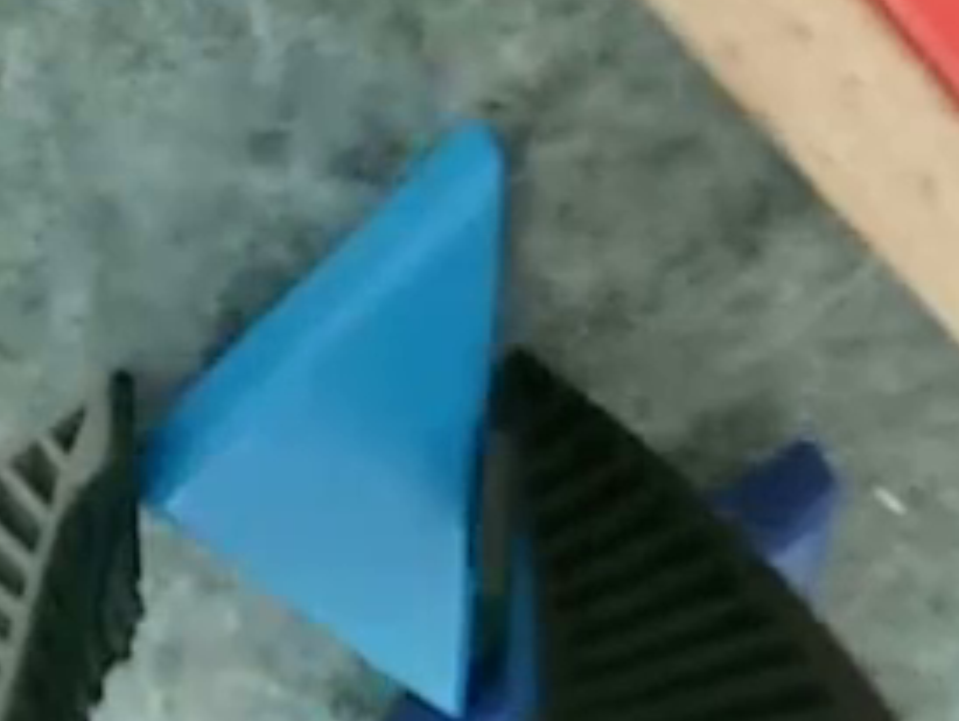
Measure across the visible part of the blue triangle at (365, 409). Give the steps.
True size ≈ 2.0 cm
Edge pixels: (188, 395), (481, 419)
Size in pixels = √((481 - 188)² + (419 - 395)²) = 294 px
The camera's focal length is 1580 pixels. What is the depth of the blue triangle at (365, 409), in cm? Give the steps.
Depth = focal length × true size / size in pixels = 1580 × 2.0 / 294 = 10.7 cm
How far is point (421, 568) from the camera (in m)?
0.11
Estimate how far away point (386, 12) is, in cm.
10.0
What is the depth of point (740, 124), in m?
0.10
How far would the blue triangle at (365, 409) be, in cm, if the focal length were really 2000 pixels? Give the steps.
Depth = focal length × true size / size in pixels = 2000 × 2.0 / 294 = 13.6 cm
